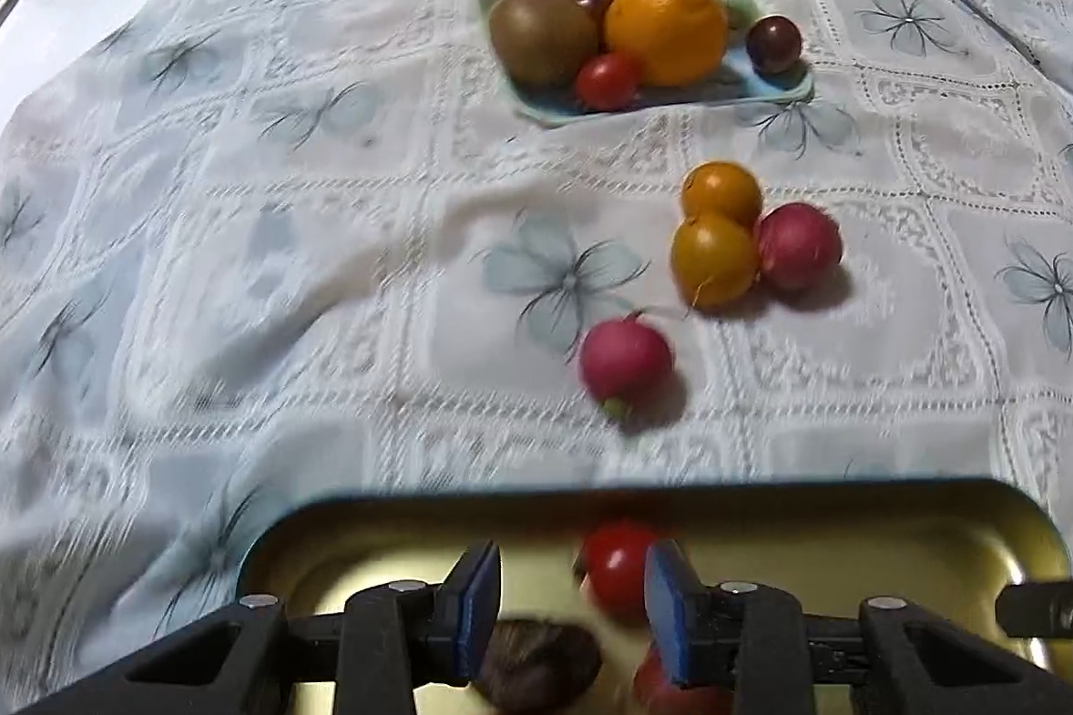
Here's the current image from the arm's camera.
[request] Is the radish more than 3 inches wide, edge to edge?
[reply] nope
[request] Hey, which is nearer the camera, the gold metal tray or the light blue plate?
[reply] gold metal tray
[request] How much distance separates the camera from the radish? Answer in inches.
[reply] 9.8
